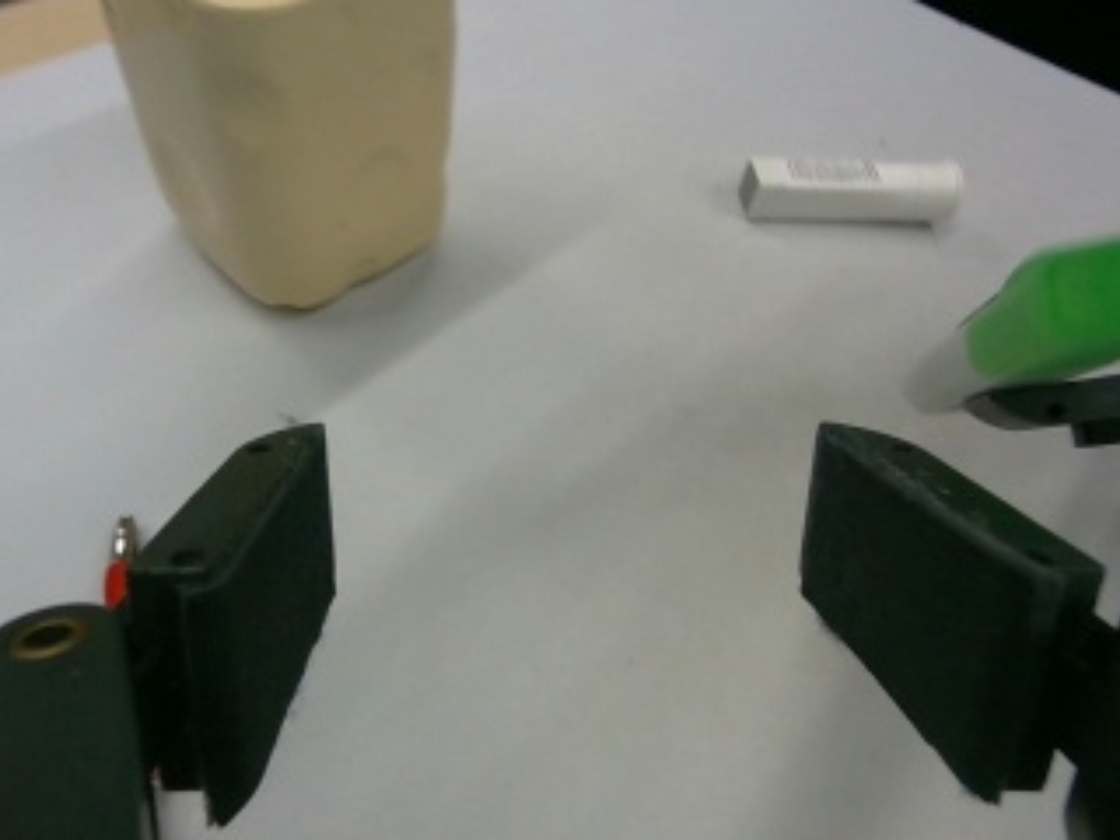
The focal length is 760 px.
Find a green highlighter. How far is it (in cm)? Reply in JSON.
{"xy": [1104, 299], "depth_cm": 14.9}
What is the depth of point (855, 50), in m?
0.42
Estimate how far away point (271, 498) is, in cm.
7.9
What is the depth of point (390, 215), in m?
0.26
